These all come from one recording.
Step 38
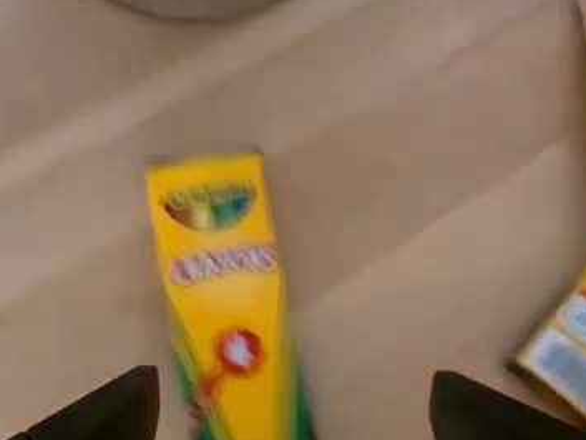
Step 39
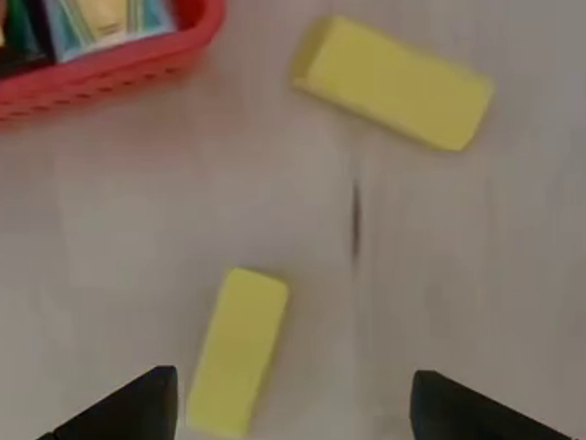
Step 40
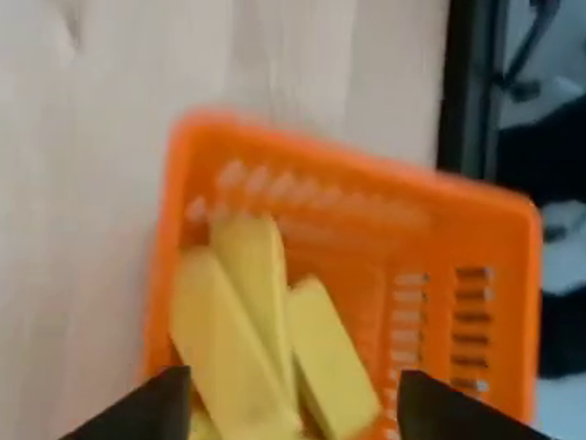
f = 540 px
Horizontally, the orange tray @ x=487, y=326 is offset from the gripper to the right.
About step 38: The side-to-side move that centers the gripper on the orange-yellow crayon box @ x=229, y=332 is 14 mm left.
